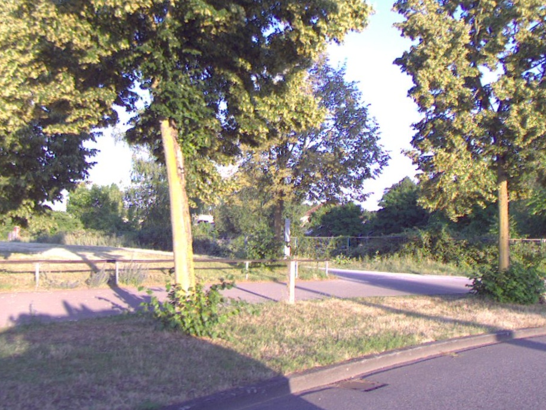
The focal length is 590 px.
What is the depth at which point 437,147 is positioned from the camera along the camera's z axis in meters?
13.3

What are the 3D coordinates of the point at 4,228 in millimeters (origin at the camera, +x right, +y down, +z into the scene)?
(-6744, 546, 14158)

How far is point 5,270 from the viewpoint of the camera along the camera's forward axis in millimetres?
15069

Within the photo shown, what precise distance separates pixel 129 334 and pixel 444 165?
832 centimetres

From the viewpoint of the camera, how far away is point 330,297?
14.4 metres

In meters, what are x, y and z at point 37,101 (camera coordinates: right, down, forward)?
(-3.18, -1.35, 7.75)

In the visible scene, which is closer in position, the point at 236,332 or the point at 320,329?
the point at 236,332

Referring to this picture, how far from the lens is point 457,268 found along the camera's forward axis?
2752cm

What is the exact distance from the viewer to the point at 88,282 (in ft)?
47.6

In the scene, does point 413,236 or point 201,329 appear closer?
point 201,329

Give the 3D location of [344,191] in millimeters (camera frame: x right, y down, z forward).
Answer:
(2414, -432, 21135)

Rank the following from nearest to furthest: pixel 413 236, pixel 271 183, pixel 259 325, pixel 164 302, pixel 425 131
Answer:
pixel 164 302, pixel 259 325, pixel 425 131, pixel 271 183, pixel 413 236

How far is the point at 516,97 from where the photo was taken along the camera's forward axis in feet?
47.2

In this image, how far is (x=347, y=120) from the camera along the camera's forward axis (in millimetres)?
23137

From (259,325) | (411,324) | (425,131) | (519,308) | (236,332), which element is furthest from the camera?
(425,131)

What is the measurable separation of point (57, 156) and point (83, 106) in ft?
20.1

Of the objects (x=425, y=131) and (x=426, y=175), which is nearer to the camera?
(x=426, y=175)

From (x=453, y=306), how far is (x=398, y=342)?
636cm

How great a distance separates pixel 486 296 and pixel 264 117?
8.55m

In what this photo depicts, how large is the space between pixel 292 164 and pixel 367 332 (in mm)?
13253

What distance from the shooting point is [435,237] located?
110ft

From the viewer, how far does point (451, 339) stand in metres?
9.16

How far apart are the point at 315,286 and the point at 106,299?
22.9 feet
